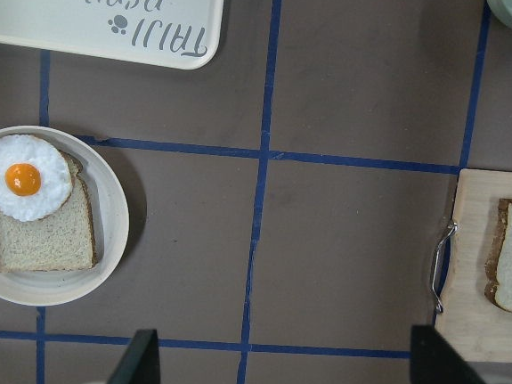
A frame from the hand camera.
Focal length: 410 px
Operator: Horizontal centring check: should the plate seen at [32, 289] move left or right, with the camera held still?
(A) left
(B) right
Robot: B
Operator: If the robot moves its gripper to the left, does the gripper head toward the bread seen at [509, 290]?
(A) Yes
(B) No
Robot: B
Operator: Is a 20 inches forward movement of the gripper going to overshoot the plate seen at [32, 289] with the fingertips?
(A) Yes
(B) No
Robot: A
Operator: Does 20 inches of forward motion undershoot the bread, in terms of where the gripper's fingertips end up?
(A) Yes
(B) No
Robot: B
